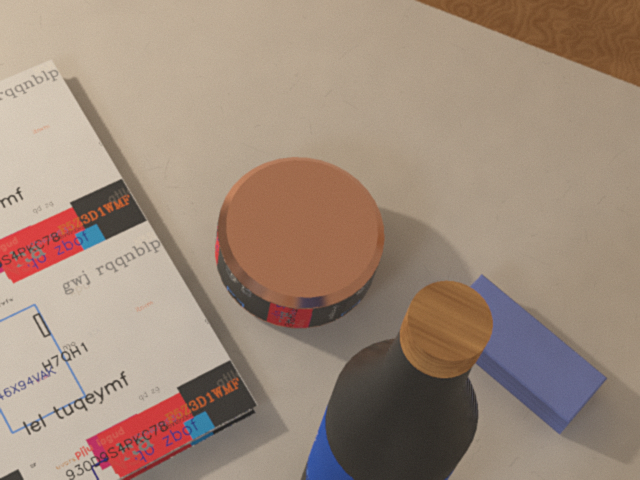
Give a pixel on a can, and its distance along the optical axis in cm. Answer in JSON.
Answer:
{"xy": [298, 242], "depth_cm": 72.5}

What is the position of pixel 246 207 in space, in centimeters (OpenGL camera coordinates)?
(-3.7, 1.6, -73.0)

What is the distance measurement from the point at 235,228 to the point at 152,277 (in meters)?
0.050

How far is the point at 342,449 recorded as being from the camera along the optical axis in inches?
22.84

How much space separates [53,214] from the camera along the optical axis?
2.434ft

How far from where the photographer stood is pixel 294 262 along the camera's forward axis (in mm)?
720

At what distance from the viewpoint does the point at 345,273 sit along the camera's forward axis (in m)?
0.721

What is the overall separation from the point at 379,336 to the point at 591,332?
113 millimetres

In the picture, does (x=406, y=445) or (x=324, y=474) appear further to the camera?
(x=324, y=474)

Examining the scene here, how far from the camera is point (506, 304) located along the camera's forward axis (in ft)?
2.431

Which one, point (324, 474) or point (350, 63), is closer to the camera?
point (324, 474)

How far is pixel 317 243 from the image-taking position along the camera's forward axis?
726 mm

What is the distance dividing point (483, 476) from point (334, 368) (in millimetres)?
92

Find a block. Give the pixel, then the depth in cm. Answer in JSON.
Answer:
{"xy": [534, 361], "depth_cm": 72.9}

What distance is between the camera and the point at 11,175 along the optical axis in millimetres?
749

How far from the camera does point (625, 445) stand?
736 mm

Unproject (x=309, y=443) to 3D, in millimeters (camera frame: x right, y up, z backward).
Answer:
(-5, -101, -717)

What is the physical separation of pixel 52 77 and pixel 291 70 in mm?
132
